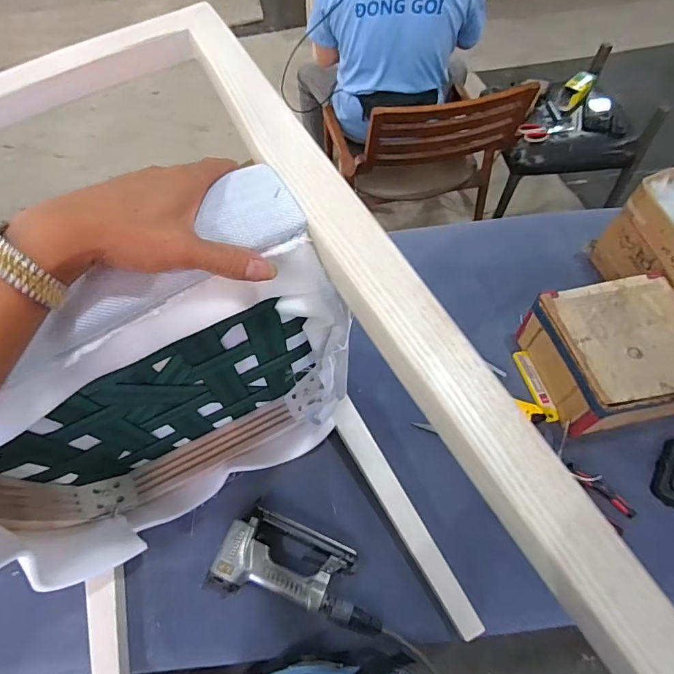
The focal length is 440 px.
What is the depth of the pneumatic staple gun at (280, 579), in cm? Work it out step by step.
Opposite edges: (209, 570), (381, 624)
True size ≈ 27.0 cm
Size in the image = √((381 - 209)² + (624 - 570)²) = 180 px
Distance from the camera = focal length · true size / size in the image = 440 · 27.0 / 180 = 66.0 cm
